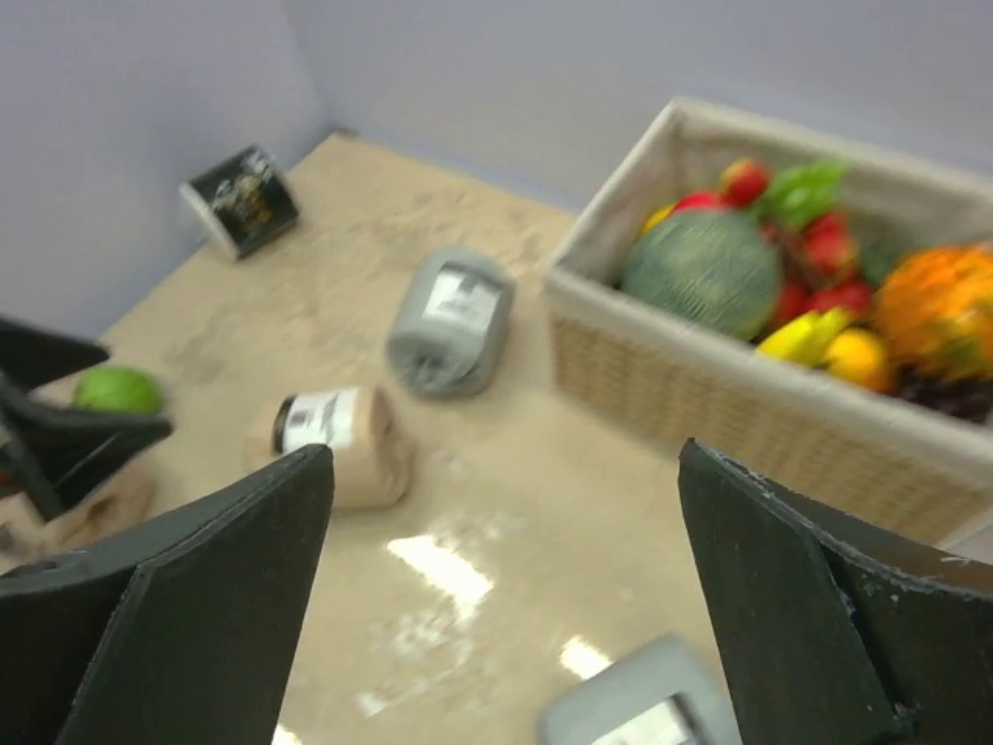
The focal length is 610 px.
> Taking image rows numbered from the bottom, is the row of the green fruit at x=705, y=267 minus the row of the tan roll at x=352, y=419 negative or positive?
positive
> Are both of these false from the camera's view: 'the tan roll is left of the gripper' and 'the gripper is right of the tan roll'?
no
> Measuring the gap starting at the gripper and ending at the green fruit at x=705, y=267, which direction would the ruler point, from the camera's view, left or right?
right
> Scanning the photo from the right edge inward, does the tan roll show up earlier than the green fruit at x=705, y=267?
no
